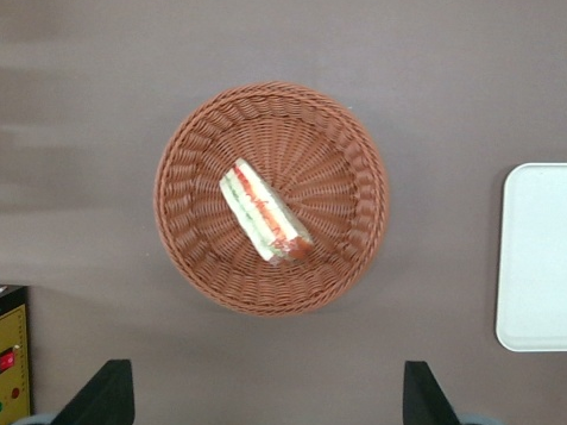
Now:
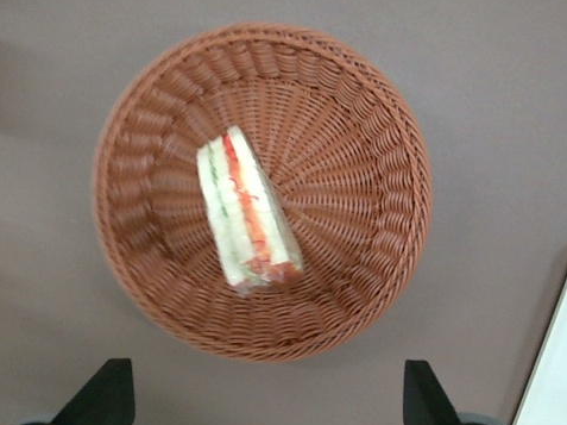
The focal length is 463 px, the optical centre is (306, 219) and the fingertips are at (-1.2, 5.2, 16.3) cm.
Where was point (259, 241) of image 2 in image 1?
[276, 228]
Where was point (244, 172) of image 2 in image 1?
[254, 187]
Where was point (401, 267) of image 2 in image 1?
[377, 221]
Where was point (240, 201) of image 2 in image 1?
[257, 207]
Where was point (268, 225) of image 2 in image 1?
[278, 217]
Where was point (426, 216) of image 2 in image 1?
[384, 182]
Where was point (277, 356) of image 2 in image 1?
[311, 305]
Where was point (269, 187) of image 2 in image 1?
[273, 192]
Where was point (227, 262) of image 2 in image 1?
[260, 247]
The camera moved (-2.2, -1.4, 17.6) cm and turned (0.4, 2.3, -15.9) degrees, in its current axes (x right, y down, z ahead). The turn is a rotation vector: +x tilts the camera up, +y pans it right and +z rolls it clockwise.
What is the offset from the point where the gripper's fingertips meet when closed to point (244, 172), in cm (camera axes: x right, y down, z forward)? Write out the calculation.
Match in image 1: (254, 187)
Lens distortion: small
Corrected for the turn = (254, 187) rotated by (-0.4, -2.3, 15.9) degrees = (246, 174)
Parallax in x = 246 - 244 = 2 px, too small to triangulate
Depth by eye ≈ 37.6 cm
Right of the camera = (x - centre x) · depth / focal length = (244 - 306) · 37.6 / 463 = -5.0 cm
Down from the camera = (y - centre y) · depth / focal length = (172 - 219) · 37.6 / 463 = -3.8 cm
From the fingertips = (right, down, depth) - fingertips = (-5.0, -3.8, 37.6) - (-1.2, 5.2, 16.3) = (-3.8, -9.0, 21.3) cm
Between the fingers? no
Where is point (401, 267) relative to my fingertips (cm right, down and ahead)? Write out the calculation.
Match in image 1: (377, 221)
Lens distortion: small
Corrected for the turn = (377, 221) rotated by (-0.4, -2.3, 15.9) degrees = (355, 241)
Parallax in x = 355 - 401 = -46 px
Pixels from centre = 355 - 306 = 49 px
Depth = (focal length · move right - pixels from centre · move ahead) / parallax = (463 · (-2.2) - 49 · 17.6) / (-46) = (-1018.6 - 862.4) / (-46) = -1881 / (-46) = 40.9 cm
Right of the camera = (x - centre x) · depth / focal length = (401 - 306) · 40.9 / 463 = 8.4 cm
Down from the camera = (y - centre y) · depth / focal length = (267 - 219) · 40.9 / 463 = 4.2 cm
From the fingertips = (right, down, depth) - fingertips = (8.4, 4.2, 40.9) - (-1.2, 5.2, 16.3) = (9.6, -1.0, 24.6) cm
Between the fingers? no
